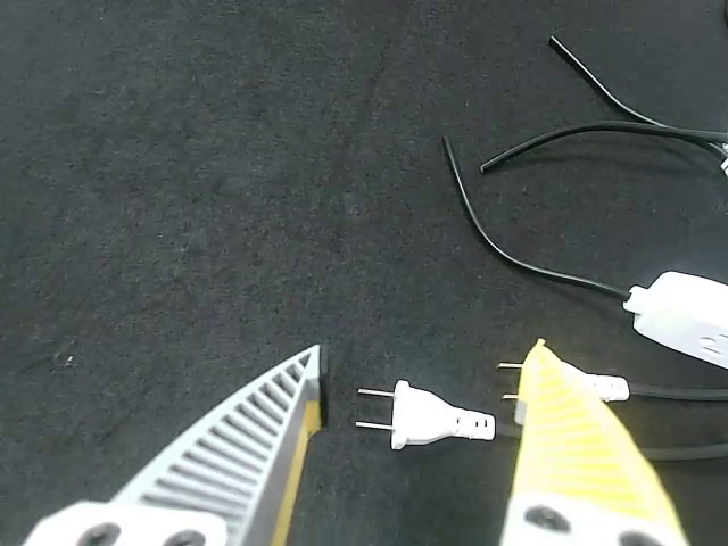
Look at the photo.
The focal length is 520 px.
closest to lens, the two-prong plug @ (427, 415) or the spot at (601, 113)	two-prong plug @ (427, 415)
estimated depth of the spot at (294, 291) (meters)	0.22
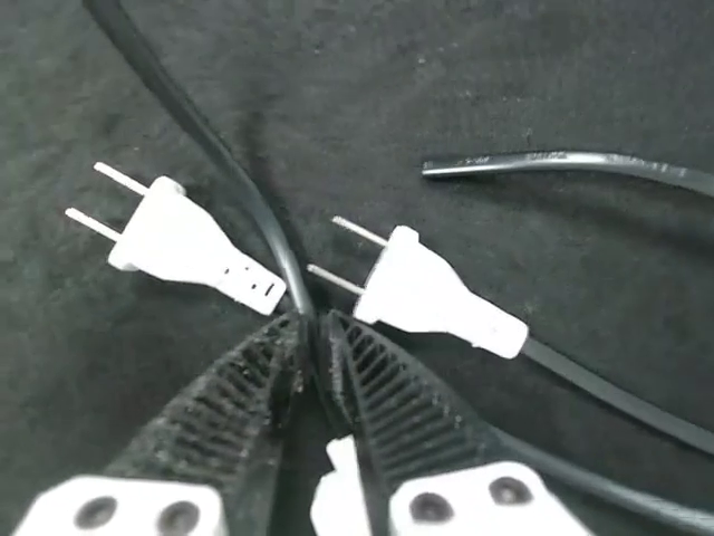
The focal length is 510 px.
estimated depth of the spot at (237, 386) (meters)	0.10
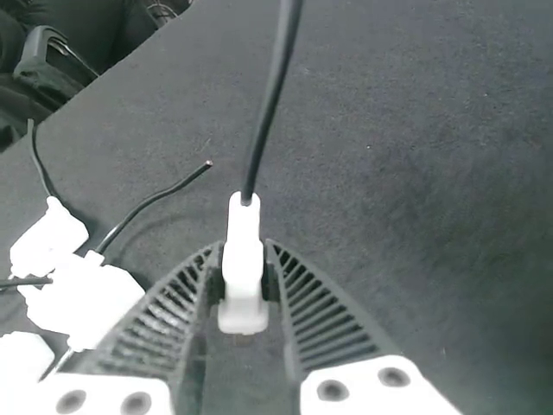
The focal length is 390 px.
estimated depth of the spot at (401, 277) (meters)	0.20
